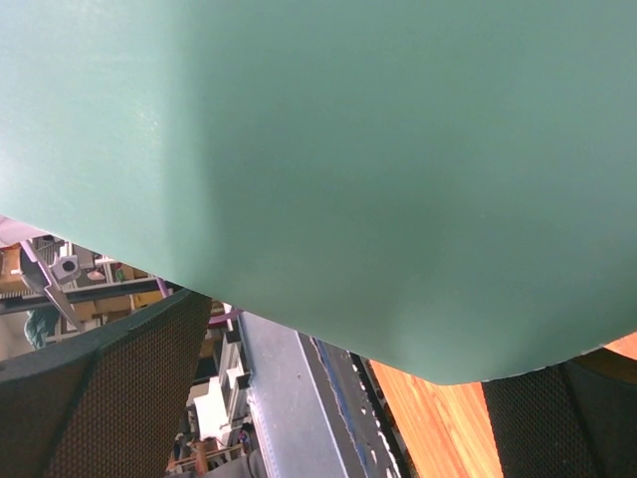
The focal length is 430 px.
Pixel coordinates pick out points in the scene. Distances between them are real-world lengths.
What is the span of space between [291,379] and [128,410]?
0.569 metres

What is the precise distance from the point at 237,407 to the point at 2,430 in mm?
1013

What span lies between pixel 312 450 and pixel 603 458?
1.923 feet

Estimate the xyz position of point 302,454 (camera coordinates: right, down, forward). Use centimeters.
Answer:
(-2.3, 31.9, 63.8)

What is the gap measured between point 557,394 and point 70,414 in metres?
0.091

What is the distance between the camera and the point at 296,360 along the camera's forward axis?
60.4 cm

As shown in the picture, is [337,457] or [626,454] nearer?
[626,454]

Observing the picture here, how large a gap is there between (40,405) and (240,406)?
3.289ft

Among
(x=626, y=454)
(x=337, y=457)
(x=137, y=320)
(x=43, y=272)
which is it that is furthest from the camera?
(x=43, y=272)

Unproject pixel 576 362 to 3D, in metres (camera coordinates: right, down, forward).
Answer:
(0.048, 0.023, 0.076)

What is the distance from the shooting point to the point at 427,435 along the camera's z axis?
330 millimetres

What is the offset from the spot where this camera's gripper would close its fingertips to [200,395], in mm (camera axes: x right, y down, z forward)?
(-329, 414, 1063)

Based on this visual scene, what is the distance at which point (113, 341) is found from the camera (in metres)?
0.096

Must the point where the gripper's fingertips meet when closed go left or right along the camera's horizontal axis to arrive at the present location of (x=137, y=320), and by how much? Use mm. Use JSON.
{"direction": "left", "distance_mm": 51}

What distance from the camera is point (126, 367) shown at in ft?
0.324

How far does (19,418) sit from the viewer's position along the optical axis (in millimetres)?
69

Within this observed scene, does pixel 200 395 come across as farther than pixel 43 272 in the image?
Yes

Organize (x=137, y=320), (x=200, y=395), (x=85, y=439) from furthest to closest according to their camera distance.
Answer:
(x=200, y=395) > (x=137, y=320) > (x=85, y=439)

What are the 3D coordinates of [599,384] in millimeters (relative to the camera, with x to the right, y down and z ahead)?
(46, 24, 66)

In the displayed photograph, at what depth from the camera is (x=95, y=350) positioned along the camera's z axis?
90 millimetres

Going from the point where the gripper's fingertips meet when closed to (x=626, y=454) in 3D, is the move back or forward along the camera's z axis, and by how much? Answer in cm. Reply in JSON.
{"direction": "back", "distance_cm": 9.0}

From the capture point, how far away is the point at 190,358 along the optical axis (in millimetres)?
134

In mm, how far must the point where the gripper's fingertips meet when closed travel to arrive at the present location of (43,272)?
825

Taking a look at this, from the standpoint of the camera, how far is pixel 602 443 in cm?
6.4

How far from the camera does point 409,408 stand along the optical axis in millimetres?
348

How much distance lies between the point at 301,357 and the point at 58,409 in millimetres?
522

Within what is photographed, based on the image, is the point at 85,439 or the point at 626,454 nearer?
the point at 626,454
